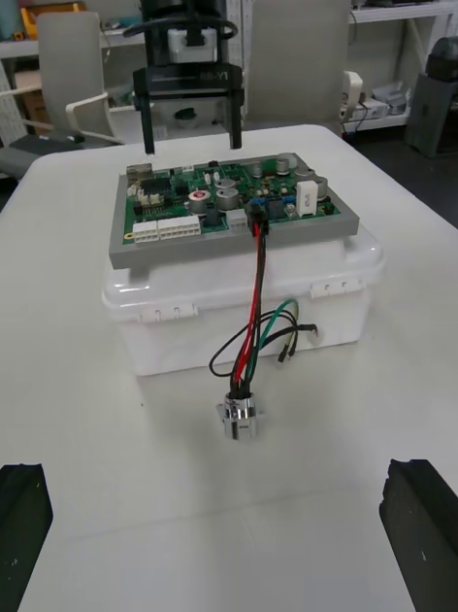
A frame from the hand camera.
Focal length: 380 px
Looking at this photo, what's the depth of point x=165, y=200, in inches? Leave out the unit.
13.6

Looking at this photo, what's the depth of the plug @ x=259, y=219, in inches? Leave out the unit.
11.6

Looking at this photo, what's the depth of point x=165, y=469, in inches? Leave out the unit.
12.2

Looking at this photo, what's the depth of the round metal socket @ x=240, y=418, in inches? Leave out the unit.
12.3

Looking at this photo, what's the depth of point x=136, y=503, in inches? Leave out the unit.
11.4

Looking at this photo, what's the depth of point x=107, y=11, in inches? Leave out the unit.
93.2

